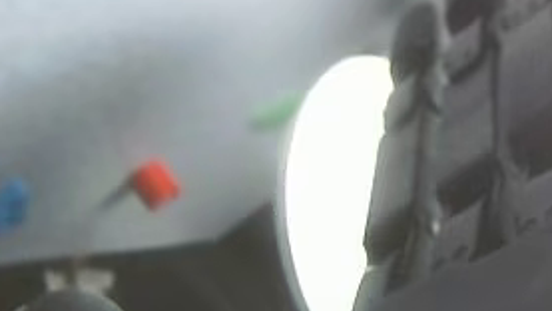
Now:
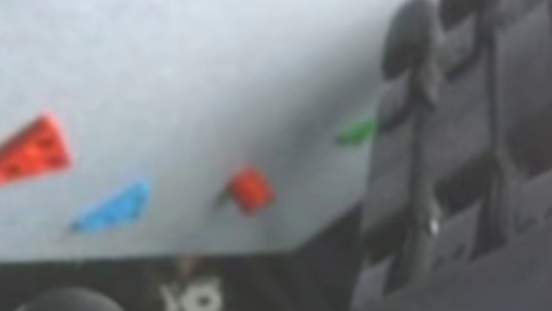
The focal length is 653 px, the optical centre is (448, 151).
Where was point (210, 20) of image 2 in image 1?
[71, 0]
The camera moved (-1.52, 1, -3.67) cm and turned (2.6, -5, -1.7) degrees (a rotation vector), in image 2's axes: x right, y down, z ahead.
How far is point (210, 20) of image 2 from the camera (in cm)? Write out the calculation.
Match in image 1: (71, 0)
Lens distortion: small
Corrected for the turn = (71, 0) rotated by (-2.6, 5, 1.7) degrees = (150, 27)
Disparity in x = 150 − 210 = -60 px
Pixels from centre = 150 − 448 = -298 px
Depth = (focal length × move right − pixels from centre × move ahead) ÷ disparity = (653 × (-1.52) − (-298) × (-3.67)) ÷ (-60) = (-992.56 − 1093.66) ÷ (-60) = -2086.22 ÷ (-60) = 34.8 cm
